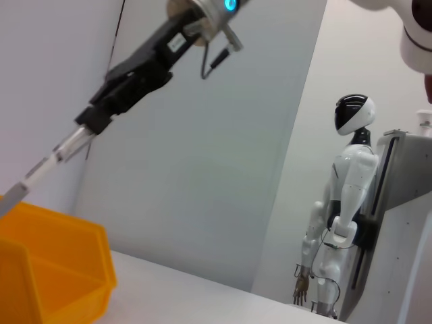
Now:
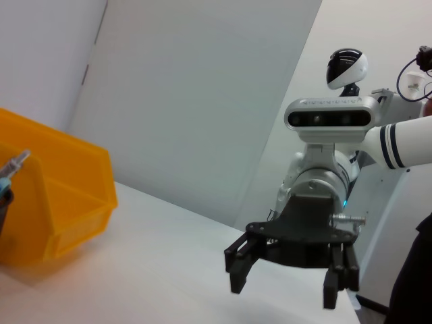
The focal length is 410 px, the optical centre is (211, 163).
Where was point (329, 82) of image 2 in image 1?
[338, 129]
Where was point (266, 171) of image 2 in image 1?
[287, 224]
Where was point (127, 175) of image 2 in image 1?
[137, 245]
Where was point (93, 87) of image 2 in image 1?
[97, 160]
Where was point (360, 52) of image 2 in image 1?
[365, 97]
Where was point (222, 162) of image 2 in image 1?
[231, 223]
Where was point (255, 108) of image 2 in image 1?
[259, 164]
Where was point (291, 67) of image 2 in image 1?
[291, 121]
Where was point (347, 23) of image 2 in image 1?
[348, 70]
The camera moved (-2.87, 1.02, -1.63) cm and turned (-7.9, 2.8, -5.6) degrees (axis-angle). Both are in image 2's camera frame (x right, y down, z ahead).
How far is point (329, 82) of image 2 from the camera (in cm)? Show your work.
Same point in image 1: (338, 129)
Lens distortion: small
Without the rotation = (338, 129) rotated by (7.9, -2.8, 5.6) degrees = (324, 84)
Disparity in x = 324 - 329 = -5 px, too small to triangulate
Estimated depth: about 208.9 cm
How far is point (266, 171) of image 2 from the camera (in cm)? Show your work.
Same point in image 1: (287, 224)
Lens distortion: small
Without the rotation = (287, 224) rotated by (7.9, -2.8, 5.6) degrees = (262, 173)
Disparity in x = 262 - 266 = -4 px, too small to triangulate
Estimated depth: about 262.3 cm
